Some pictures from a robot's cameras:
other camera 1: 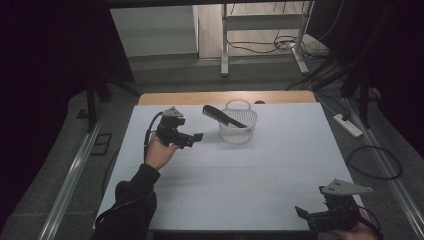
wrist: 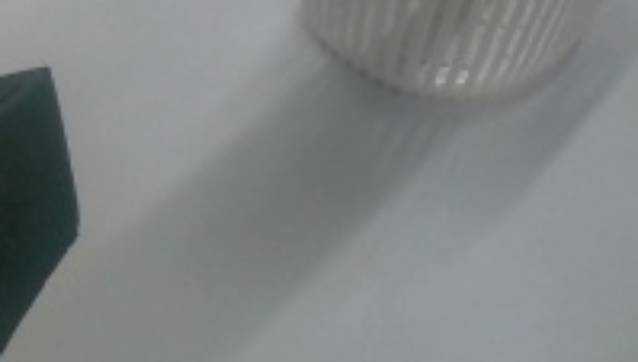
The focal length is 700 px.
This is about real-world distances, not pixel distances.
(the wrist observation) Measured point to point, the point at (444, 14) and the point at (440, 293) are nine centimetres apart.
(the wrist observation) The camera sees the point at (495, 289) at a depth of twenty-two centimetres.
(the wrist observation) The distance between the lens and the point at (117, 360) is twenty centimetres.
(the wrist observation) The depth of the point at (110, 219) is twenty-two centimetres.
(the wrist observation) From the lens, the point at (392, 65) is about twenty-four centimetres away.
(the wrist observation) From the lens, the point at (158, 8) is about twenty-seven centimetres away.
